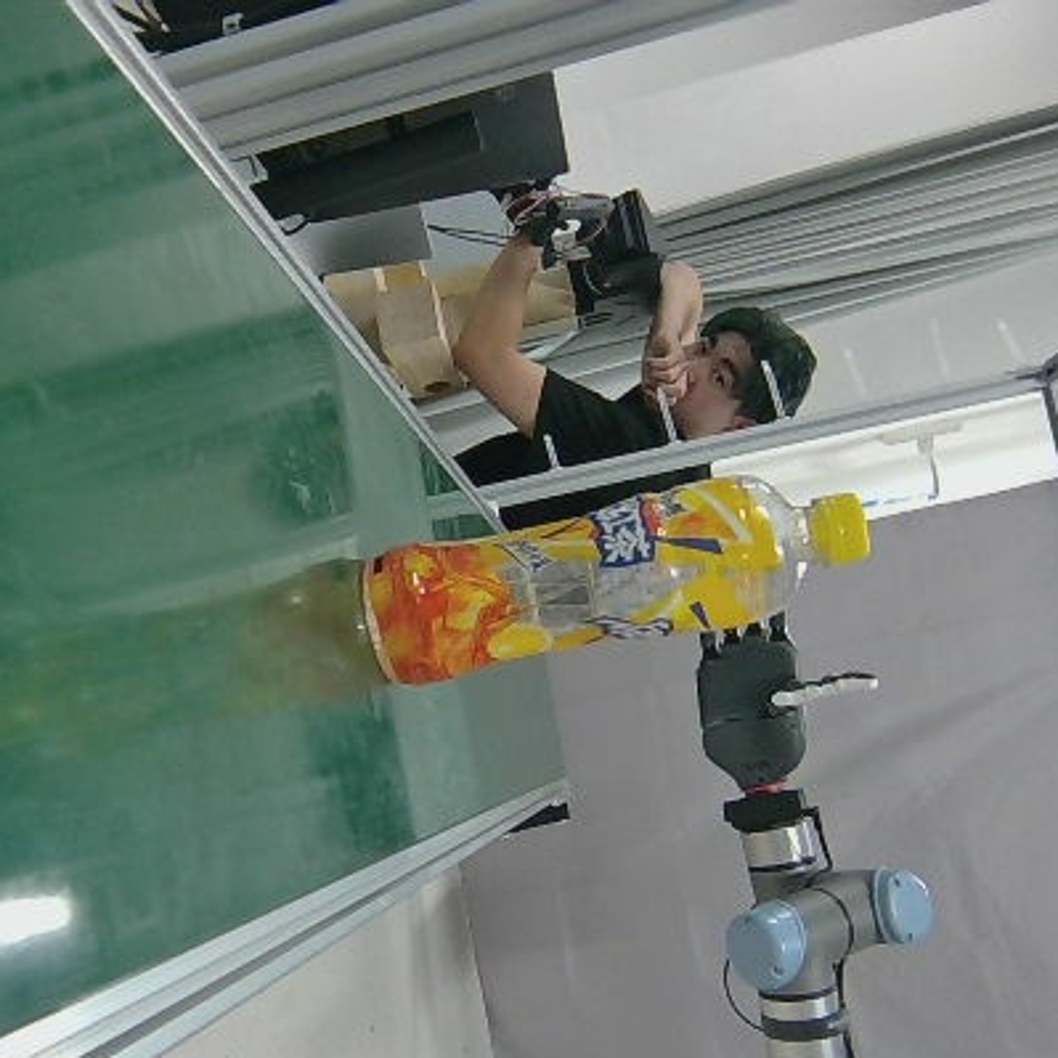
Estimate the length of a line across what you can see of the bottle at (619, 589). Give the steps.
Physical size ≈ 6.2 cm
Opposite edges: (605, 507), (628, 638)
Size in pixels = √((628 - 605)² + (638 - 507)²) = 133 px
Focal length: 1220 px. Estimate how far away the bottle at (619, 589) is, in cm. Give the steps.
Distance from the camera = focal length × physical size / size in pixels = 1220 × 6.2 / 133 = 56.9 cm
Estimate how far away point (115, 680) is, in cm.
27.6
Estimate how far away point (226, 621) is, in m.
0.358
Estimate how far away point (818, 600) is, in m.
1.643
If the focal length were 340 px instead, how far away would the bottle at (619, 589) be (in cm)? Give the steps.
Distance from the camera = focal length × physical size / size in pixels = 340 × 6.2 / 133 = 15.8 cm
